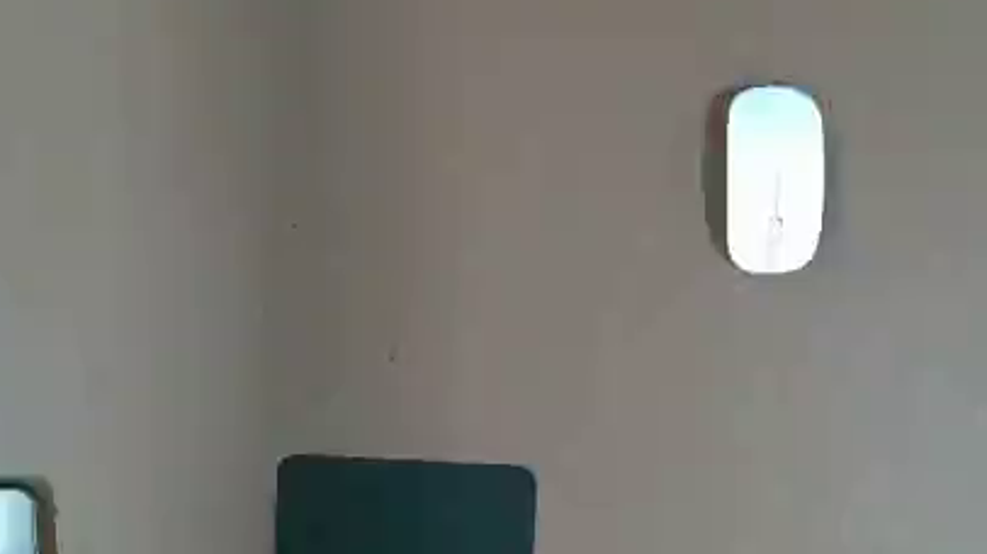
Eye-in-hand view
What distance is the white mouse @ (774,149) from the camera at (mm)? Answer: approximately 570 millimetres
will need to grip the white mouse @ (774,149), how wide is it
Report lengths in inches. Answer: approximately 2.3 inches
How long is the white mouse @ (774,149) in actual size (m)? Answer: approximately 0.114 metres
